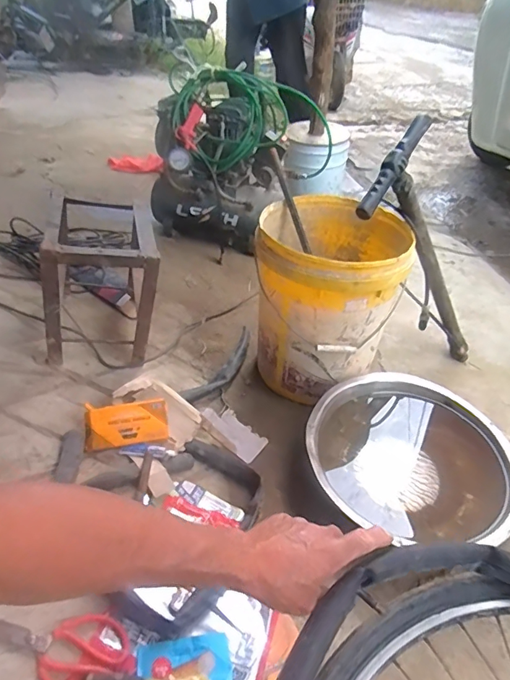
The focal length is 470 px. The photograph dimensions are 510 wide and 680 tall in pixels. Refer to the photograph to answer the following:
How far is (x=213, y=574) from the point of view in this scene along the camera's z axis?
38.8 centimetres

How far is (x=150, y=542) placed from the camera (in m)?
0.353

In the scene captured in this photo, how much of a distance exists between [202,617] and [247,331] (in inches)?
26.39

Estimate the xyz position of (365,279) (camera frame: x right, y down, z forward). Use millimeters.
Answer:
(194, -106, 818)

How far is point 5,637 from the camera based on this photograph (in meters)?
0.590

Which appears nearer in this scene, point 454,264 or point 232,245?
point 232,245

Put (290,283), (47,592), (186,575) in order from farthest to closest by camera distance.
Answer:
(290,283)
(186,575)
(47,592)

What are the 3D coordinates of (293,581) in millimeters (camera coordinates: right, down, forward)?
(35, 221, 425)

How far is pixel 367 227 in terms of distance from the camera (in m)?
1.053

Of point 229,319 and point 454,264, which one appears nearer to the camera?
point 229,319

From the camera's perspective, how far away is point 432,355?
124.3 cm

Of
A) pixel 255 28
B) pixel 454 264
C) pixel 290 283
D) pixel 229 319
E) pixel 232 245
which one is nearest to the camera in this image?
pixel 290 283

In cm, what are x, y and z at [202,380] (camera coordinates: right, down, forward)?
(-12.0, 9.2, 105.7)

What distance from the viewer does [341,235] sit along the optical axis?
3.539 feet

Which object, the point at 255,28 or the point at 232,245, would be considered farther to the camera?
the point at 255,28

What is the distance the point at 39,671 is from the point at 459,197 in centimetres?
267.7

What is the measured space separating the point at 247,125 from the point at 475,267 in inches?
40.12

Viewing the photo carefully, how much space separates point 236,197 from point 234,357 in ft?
2.061

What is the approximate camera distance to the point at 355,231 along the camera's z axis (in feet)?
3.489

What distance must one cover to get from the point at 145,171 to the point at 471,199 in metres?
1.731

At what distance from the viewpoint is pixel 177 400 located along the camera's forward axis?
35.68 inches

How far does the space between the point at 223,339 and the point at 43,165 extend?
140.0cm

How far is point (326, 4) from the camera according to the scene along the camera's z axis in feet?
5.795
